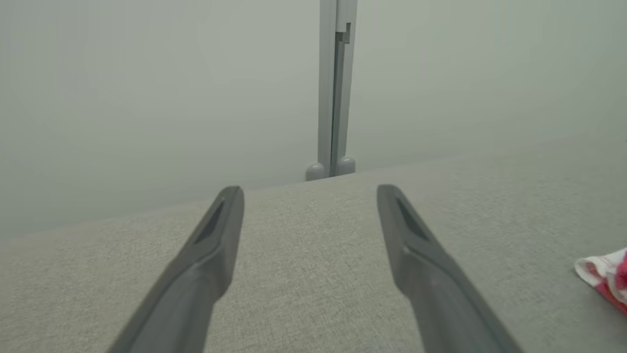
Query: which is nearer, the surface at x=28, y=331 or the pale wall at x=84, y=45
Reply in plain English.
Result: Between the surface at x=28, y=331 and the pale wall at x=84, y=45, the one closer to the camera is the surface at x=28, y=331.
Query: depth from camera for the surface at x=67, y=293
Reply in plain English.
Result: The z-distance from the camera to the surface at x=67, y=293 is 0.234 metres.
Query: Please give distance of the surface at x=413, y=237 from the pale wall at x=84, y=45. Reply in plain English.
Result: The distance separating the surface at x=413, y=237 and the pale wall at x=84, y=45 is roughly 0.566 metres.
Query: depth of the surface at x=44, y=93
Reply in plain English.
Result: The surface at x=44, y=93 lies at roughly 0.483 metres from the camera.
Query: What's the camera depth reading for the surface at x=87, y=9? Reply in plain English.
Result: The distance from the camera to the surface at x=87, y=9 is 0.456 metres.
